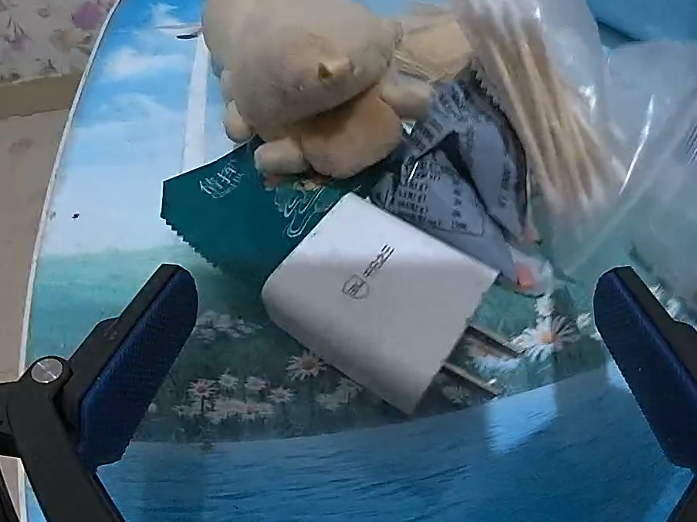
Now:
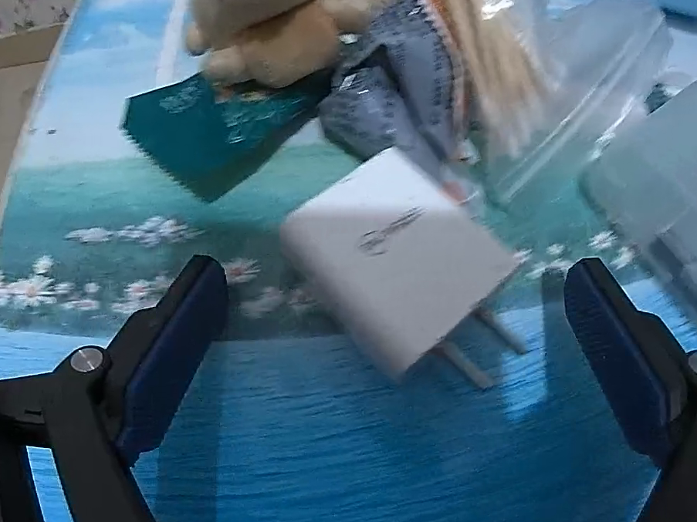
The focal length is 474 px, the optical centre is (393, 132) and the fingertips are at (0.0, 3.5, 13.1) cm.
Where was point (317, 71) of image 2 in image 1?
[381, 160]
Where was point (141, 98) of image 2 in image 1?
[176, 181]
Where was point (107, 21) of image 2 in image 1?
[121, 91]
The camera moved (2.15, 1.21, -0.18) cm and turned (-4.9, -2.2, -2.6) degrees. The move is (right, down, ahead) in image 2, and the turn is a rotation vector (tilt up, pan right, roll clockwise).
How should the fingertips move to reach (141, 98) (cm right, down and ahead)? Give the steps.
Same point in image 1: (176, 181)
Lens distortion: too large to triangulate
Depth ≈ 13.8 cm
Right of the camera ≈ -8.2 cm
Down from the camera ≈ -1.1 cm
From the fingertips = (right, down, depth) - fingertips = (-8.2, -1.1, 13.8) - (0.0, 3.5, 13.1) = (-8.2, -4.6, 0.7) cm
Between the fingers? no
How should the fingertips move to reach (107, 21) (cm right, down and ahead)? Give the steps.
Same point in image 1: (121, 91)
Lens distortion: too large to triangulate
Depth ≈ 18.2 cm
Right of the camera ≈ -12.9 cm
Down from the camera ≈ -5.0 cm
From the fingertips = (right, down, depth) - fingertips = (-12.9, -5.0, 18.2) - (0.0, 3.5, 13.1) = (-12.9, -8.5, 5.1) cm
Between the fingers? no
